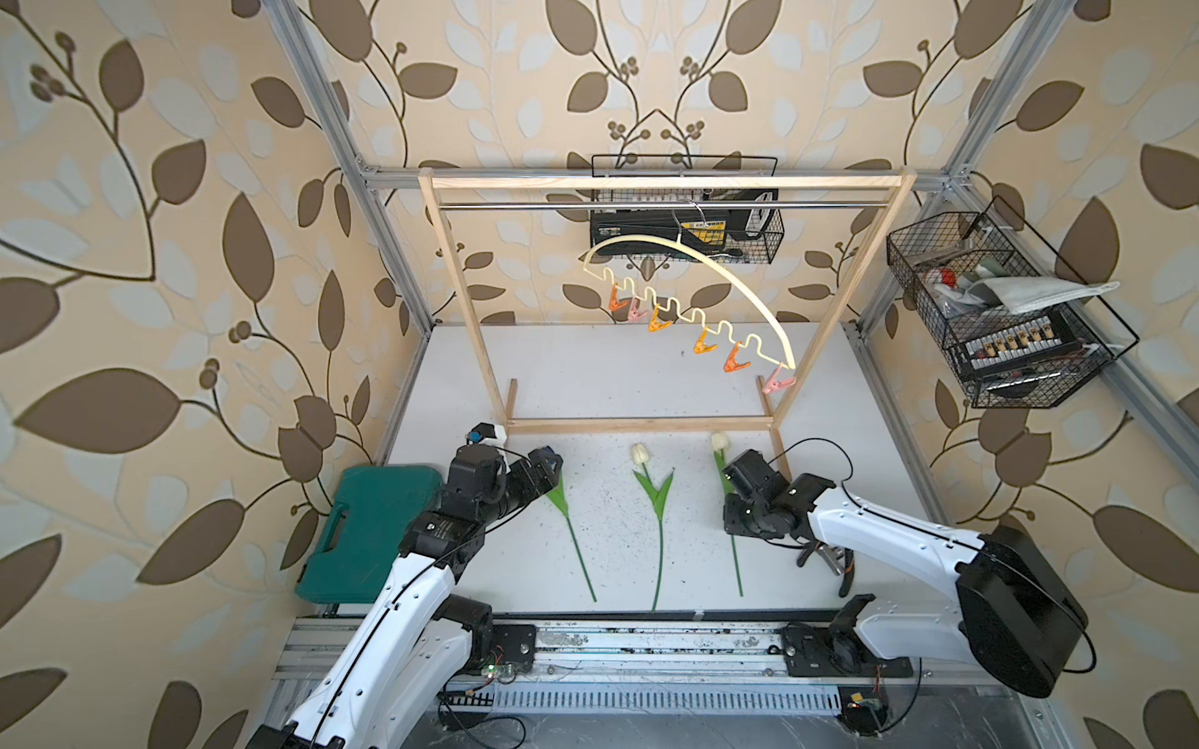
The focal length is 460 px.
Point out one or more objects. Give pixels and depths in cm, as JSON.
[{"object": "connector box in basket", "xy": [982, 351], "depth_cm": 71.1}]
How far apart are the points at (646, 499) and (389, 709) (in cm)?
53.3
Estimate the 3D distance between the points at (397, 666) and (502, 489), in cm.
22.4
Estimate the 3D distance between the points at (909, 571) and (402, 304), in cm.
115.0
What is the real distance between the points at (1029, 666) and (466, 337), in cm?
78.0
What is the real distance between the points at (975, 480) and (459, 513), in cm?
94.3
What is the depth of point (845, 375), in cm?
113.1
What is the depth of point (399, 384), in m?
1.155
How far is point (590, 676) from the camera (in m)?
0.732
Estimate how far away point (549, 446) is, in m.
0.990
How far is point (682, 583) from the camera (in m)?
0.827
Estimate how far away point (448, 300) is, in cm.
121.4
